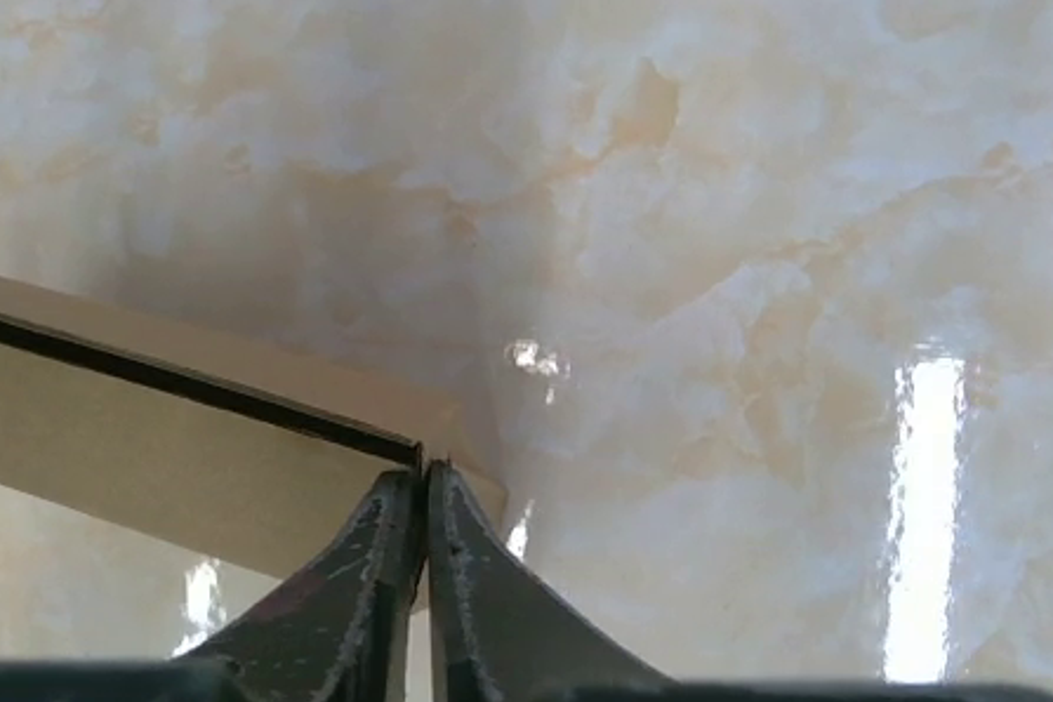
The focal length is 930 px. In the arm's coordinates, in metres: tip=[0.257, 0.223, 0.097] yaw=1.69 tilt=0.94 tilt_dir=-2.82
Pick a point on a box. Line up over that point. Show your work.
Box: pixel (224, 446)
Where the gripper would land: (513, 460)
Error right in the picture ≈ -0.039 m
Error up in the picture ≈ 0.006 m
Picture right, in the arm's axes = (cos(yaw), sin(yaw)) = (cos(1.69), sin(1.69)) = (-0.119, 0.993)
Picture up, in the arm's axes = (-sin(yaw), cos(yaw)) = (-0.993, -0.119)
Move = error right · picture right + error up · picture up = -0.039 · (-0.119, 0.993) + 0.006 · (-0.993, -0.119) = (-0.001, -0.039) m
Goal = tip + move = (0.257, 0.223) + (-0.001, -0.039) = (0.256, 0.184) m
Distance to move = √((-0.001)² + (-0.039)²) = 0.039 m
Lined up before moving (within 0.02 m)? 0.039 ≥ 0.02, so no
